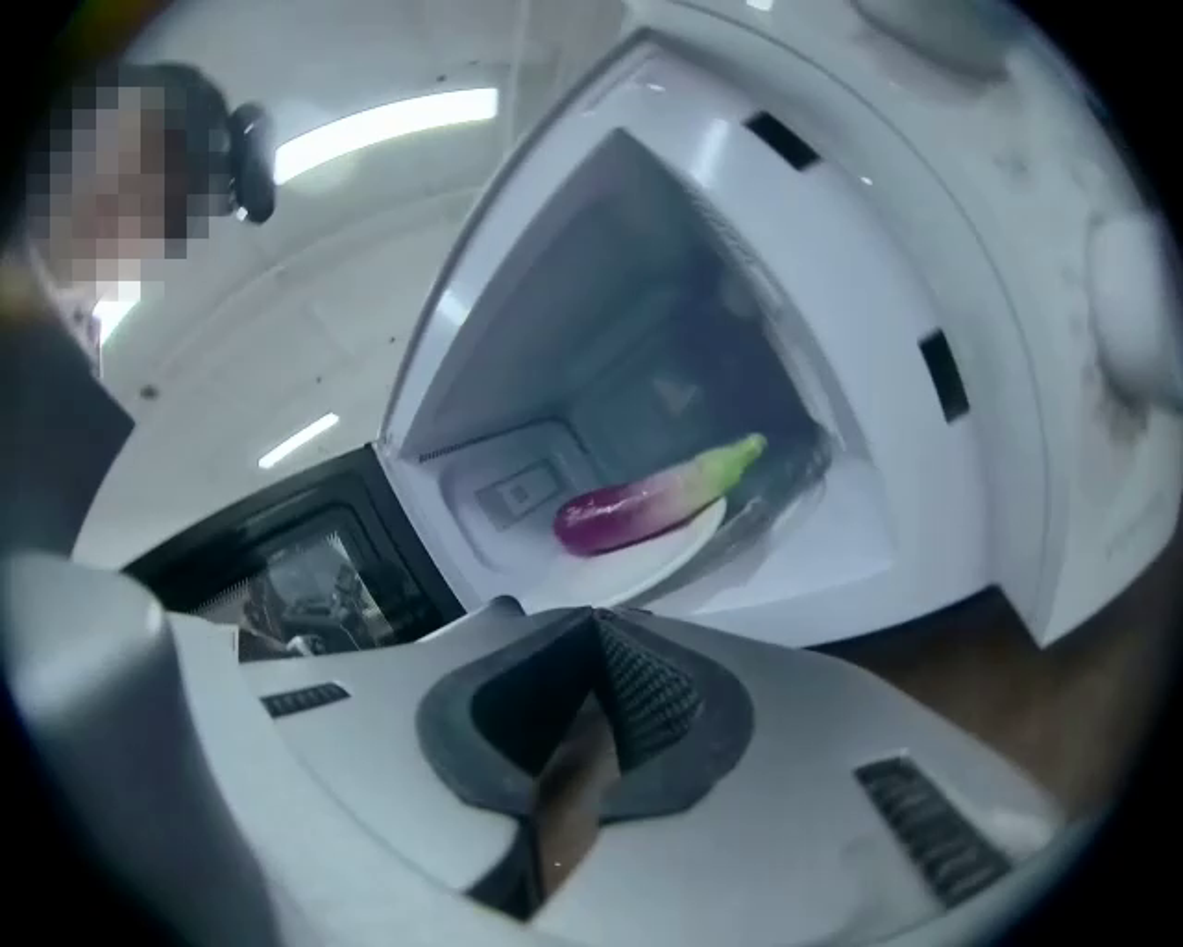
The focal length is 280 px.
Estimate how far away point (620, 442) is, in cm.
40.0
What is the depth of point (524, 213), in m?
0.087
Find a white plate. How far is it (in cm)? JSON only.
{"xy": [658, 557], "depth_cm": 15.1}
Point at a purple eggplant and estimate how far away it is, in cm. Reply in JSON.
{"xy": [610, 518], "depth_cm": 17.8}
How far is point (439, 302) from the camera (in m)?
0.125
